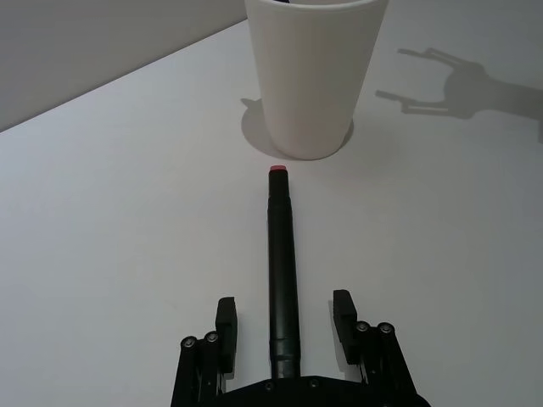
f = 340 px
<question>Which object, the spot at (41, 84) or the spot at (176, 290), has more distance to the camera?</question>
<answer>The spot at (41, 84)</answer>
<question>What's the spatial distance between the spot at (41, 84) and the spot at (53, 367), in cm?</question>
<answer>23.6 centimetres</answer>
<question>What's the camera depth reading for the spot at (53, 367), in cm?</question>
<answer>16.3 centimetres</answer>
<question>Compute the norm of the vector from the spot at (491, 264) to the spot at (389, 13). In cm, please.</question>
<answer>34.8 centimetres</answer>
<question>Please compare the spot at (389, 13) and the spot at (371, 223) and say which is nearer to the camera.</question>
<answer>The spot at (371, 223)</answer>
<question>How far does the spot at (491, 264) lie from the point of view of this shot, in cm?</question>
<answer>19.9 centimetres</answer>
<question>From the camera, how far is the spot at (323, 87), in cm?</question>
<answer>19.4 centimetres</answer>
